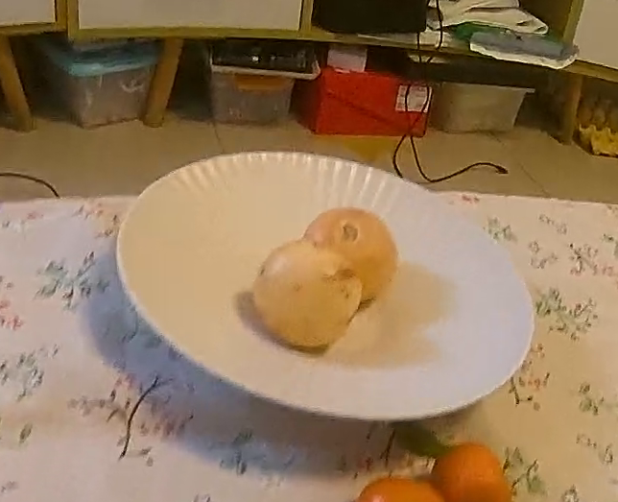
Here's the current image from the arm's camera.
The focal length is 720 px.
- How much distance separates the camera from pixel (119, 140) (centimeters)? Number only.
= 115.9
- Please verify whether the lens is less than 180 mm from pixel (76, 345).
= no
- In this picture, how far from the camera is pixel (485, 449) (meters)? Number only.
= 0.284
